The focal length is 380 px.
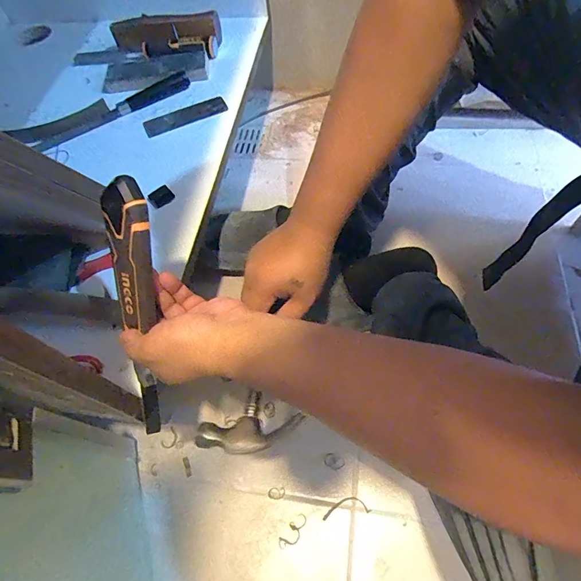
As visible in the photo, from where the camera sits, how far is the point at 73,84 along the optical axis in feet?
2.276

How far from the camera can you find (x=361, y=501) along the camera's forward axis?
47.8 cm

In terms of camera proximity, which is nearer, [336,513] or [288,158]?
[336,513]

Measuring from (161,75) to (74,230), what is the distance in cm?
34.6

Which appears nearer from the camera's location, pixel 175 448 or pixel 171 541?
pixel 171 541

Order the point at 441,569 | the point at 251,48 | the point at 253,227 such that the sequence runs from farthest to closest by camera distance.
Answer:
the point at 251,48
the point at 253,227
the point at 441,569

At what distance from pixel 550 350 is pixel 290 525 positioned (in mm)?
443

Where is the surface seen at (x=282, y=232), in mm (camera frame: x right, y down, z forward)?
(-8, -61, 399)

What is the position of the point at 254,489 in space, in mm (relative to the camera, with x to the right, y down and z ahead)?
(-46, 256, 492)

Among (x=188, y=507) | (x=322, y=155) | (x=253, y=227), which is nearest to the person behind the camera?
(x=322, y=155)

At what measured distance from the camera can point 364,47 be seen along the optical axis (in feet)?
1.032

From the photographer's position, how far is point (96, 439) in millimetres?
506

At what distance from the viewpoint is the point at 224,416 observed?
0.533 meters

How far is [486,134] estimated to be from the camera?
2.493 feet

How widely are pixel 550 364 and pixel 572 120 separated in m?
0.335

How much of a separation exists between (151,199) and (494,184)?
23.68 inches

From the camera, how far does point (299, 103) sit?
0.866 meters

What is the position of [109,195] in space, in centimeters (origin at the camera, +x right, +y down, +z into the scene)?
(-14.9, -7.9, 31.5)

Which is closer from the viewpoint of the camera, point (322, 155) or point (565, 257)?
point (322, 155)

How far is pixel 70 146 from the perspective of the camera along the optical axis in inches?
24.16

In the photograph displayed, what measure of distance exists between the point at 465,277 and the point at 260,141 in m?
0.501

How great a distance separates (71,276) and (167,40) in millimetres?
478

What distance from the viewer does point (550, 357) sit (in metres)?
0.560
